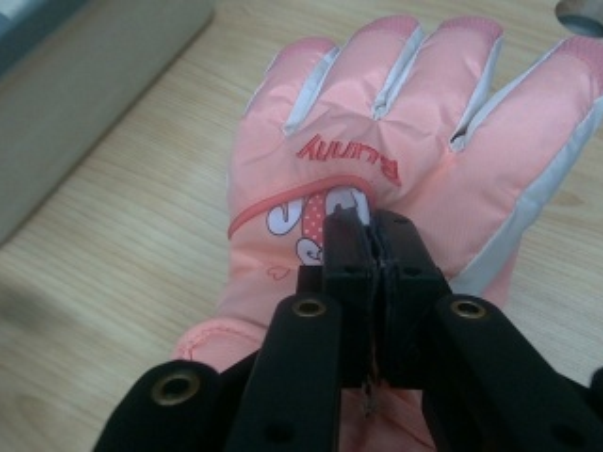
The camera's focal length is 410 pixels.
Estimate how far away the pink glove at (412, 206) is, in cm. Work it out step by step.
Real size ≈ 10.2 cm
Opposite edges: (231, 155), (518, 236)
Apparent size = √((518 − 231)² + (236 − 155)²) = 298 px
Depth = focal length × real size / apparent size = 410 × 10.2 / 298 = 14.0 cm
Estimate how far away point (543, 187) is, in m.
0.115
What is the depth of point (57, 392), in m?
0.192
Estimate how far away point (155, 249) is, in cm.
22.5
